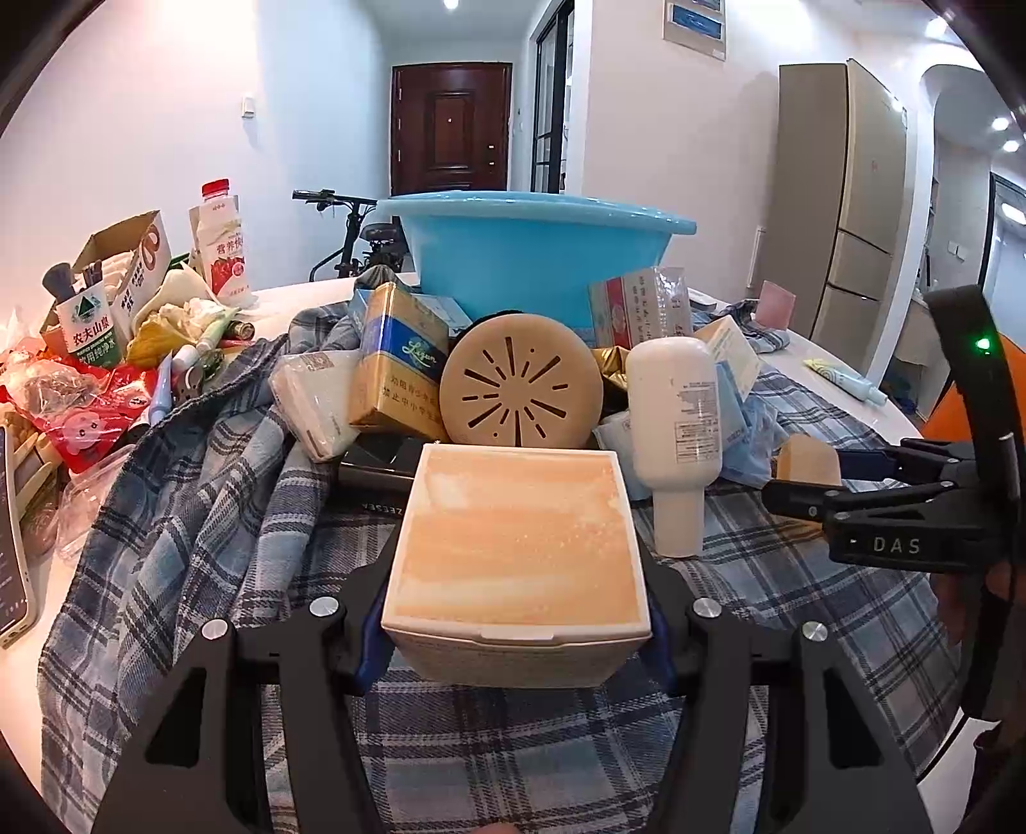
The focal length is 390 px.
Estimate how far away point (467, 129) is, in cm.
302.5
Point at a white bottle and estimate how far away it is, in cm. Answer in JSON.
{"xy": [677, 437], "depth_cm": 13.8}
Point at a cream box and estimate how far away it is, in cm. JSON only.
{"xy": [517, 546], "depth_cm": 8.7}
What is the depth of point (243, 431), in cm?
18.4
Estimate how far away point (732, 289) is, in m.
1.637
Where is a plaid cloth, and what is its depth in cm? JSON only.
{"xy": [193, 514], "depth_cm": 12.8}
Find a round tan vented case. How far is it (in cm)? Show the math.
Location: (520, 385)
Edges: (442, 376), (602, 384)
Size in pixels = √((602 - 442)² + (384 - 376)²) = 160 px
Real size ≈ 7.8 cm
Depth = focal length × real size / size in pixels = 390 × 7.8 / 160 = 19.0 cm
